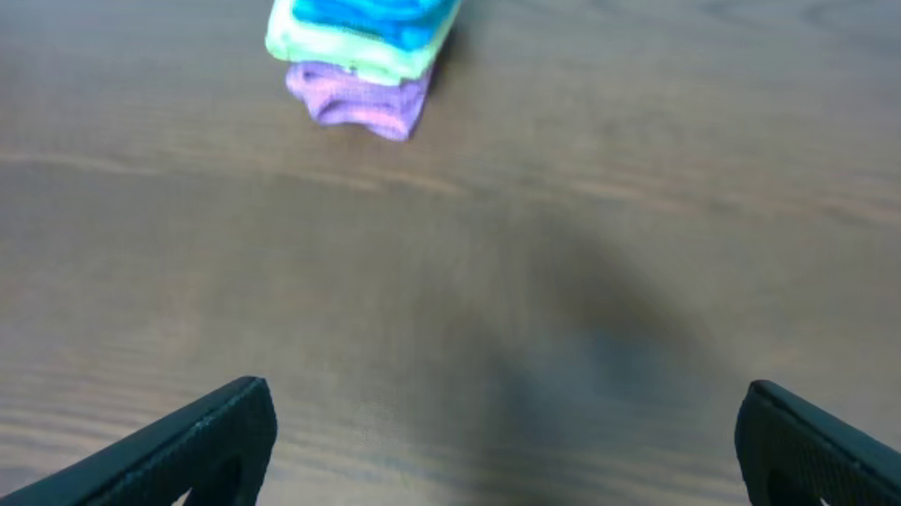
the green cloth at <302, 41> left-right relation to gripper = left
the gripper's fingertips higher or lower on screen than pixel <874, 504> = higher
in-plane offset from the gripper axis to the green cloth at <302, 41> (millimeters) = left by 138; up by 34
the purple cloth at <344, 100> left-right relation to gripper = left
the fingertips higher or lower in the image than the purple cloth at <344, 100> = lower
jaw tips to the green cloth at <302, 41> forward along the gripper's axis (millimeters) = 299
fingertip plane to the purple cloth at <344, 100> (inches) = 11.8
